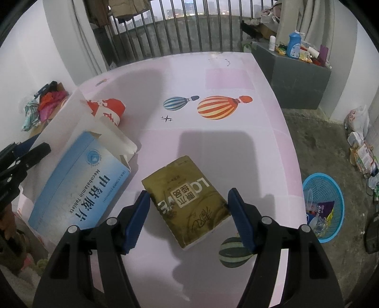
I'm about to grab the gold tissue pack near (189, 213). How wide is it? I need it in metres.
0.048 metres.
